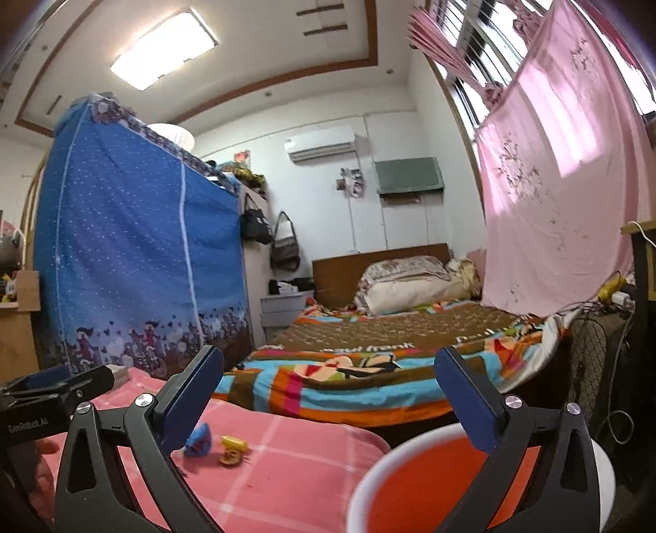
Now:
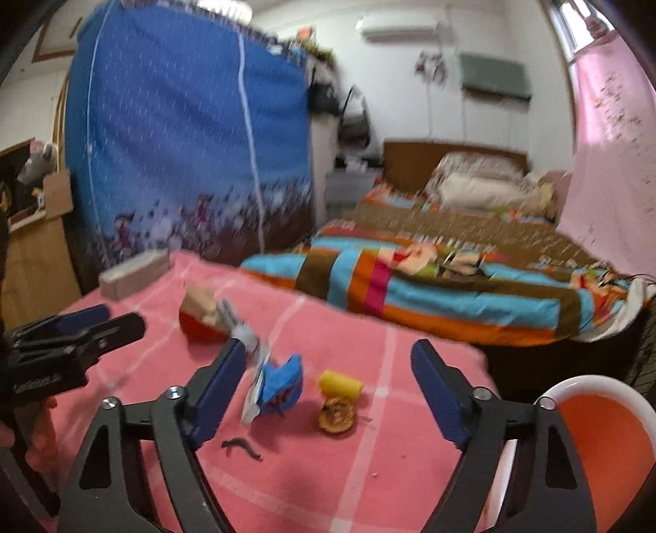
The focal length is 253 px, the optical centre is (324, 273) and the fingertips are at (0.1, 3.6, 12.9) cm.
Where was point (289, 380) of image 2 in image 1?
[200, 434]
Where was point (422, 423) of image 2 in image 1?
[285, 463]
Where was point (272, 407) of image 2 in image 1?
[194, 451]
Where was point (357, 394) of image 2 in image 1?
[242, 447]
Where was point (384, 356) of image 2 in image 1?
[267, 431]
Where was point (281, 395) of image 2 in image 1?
[198, 444]
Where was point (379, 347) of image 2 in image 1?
[265, 426]
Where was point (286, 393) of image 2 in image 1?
[201, 444]
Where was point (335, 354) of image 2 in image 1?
[235, 429]
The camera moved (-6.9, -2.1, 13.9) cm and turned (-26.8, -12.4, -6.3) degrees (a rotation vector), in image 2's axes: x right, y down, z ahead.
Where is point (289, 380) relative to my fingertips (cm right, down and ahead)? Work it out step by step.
Match in image 1: (200, 434)
Lens distortion: too large to triangulate
Estimated depth ≈ 13.7 cm
Right of the camera ≈ -2.1 cm
Down from the camera ≈ 6.2 cm
From the fingertips = (right, down, depth) - fingertips = (-2.1, 6.2, 13.7) - (0.1, 3.6, 12.9) = (-2.2, 2.6, 0.8) cm
Between the fingers? no
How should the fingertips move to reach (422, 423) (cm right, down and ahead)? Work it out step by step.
Match in image 1: (285, 463)
Lens distortion: too large to triangulate
Estimated depth ≈ 13.9 cm
Right of the camera ≈ 6.5 cm
Down from the camera ≈ 10.1 cm
From the fingertips = (right, down, depth) - fingertips = (6.5, 10.1, 13.9) - (0.1, 3.6, 12.9) = (6.4, 6.5, 1.0) cm
Between the fingers? no
